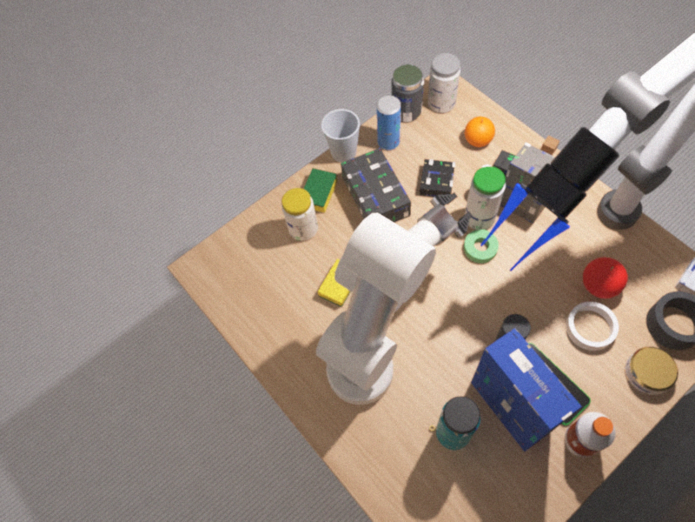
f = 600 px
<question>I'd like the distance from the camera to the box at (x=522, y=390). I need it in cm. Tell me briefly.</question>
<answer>Roughly 93 cm.</answer>
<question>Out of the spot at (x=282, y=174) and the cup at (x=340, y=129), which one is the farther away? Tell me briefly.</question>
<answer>Looks like the spot at (x=282, y=174).</answer>
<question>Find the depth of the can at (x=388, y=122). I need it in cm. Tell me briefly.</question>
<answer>Roughly 131 cm from the viewpoint.</answer>
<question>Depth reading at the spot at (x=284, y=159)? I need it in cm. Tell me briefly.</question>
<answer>It's 254 cm away.</answer>
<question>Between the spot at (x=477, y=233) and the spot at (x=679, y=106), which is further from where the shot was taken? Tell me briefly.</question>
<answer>The spot at (x=477, y=233) is further away.</answer>
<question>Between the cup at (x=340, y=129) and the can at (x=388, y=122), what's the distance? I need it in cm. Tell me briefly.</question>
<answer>Somewhere around 13 cm.</answer>
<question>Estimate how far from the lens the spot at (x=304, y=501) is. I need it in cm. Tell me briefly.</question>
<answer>About 192 cm.</answer>
